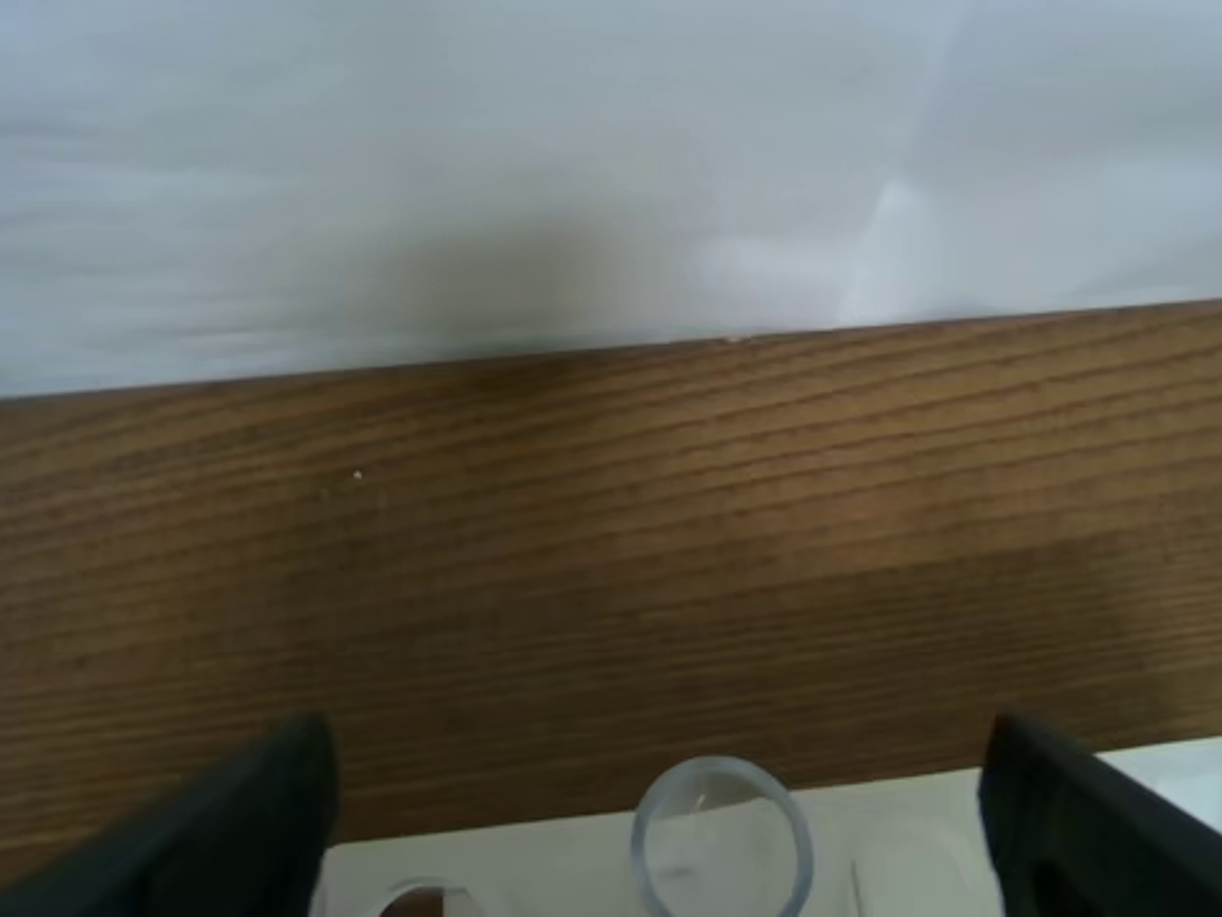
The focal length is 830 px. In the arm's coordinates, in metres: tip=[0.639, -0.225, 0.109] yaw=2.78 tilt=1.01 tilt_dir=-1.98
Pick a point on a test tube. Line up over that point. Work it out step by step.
Test tube: pixel (721, 834)
Going straight down, the gripper lands at: (643, 853)
Error right in the picture ~ 0.017 m
Error up in the picture ~ 0.005 m
Picture right, in the arm's axes = (cos(yaw), sin(yaw)) = (cos(2.78), sin(2.78)) = (-0.935, 0.354)
Picture up, in the arm's axes = (-sin(yaw), cos(yaw)) = (-0.354, -0.935)
Move = error right * picture right + error up * picture up = 0.017 * (-0.935, 0.354) + 0.005 * (-0.354, -0.935) = (-0.018, 0.001) m
Target = tip + move = (0.639, -0.225) + (-0.018, 0.001) = (0.621, -0.224) m
Distance to move = sqrt((-0.018)**2 + 0.001**2) = 0.018 m
Lined up to begin with (within 0.02 m)? 0.018 < 0.02, so yes
